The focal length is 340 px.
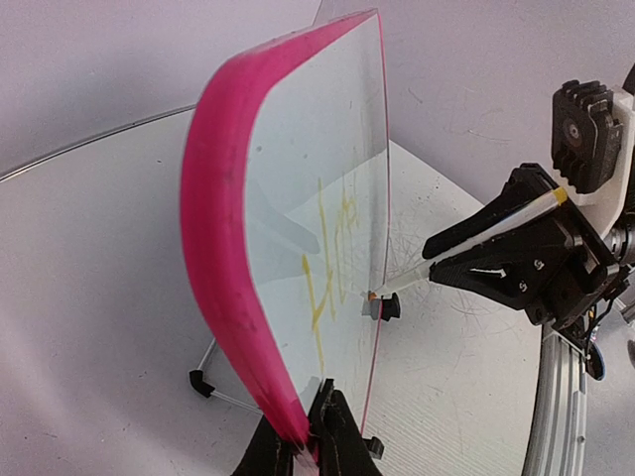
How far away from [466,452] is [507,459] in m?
0.064

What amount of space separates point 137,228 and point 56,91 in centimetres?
24.7

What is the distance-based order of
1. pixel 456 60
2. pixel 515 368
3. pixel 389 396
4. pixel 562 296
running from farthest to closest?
1. pixel 456 60
2. pixel 515 368
3. pixel 389 396
4. pixel 562 296

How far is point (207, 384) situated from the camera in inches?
10.04

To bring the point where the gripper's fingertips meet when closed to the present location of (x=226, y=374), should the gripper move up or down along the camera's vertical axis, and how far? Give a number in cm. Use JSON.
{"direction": "down", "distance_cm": 7.1}

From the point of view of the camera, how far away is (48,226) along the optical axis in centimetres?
29.8

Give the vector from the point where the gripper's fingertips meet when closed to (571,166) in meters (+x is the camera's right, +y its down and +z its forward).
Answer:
(0.136, -0.086, 0.044)

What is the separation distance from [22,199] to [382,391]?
18.25 inches

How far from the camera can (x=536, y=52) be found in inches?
19.37

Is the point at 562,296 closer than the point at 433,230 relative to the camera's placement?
Yes

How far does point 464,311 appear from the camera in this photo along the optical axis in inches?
16.42

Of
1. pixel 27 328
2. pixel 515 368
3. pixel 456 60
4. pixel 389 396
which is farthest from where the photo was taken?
pixel 456 60

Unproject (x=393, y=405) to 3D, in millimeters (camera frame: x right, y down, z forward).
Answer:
(83, 170, 295)

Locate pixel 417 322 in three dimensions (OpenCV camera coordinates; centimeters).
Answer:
(12.9, 10.8, 37.9)

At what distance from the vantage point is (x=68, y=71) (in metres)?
0.346

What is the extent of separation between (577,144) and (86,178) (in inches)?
18.87

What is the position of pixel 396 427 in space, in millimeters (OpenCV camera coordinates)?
(83, 187, 279)

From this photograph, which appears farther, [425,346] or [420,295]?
[420,295]

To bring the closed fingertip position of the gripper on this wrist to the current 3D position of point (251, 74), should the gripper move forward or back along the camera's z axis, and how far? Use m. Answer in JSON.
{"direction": "back", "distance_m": 0.048}

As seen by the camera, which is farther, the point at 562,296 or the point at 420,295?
the point at 420,295

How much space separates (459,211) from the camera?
0.606 m

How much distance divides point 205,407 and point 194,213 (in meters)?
0.261

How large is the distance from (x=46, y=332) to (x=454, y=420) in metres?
0.409

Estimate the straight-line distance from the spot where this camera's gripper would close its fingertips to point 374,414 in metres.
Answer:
0.233

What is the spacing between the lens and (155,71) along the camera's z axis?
1.555 feet

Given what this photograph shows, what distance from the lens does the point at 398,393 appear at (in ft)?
1.005

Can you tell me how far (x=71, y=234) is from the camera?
0.304 metres
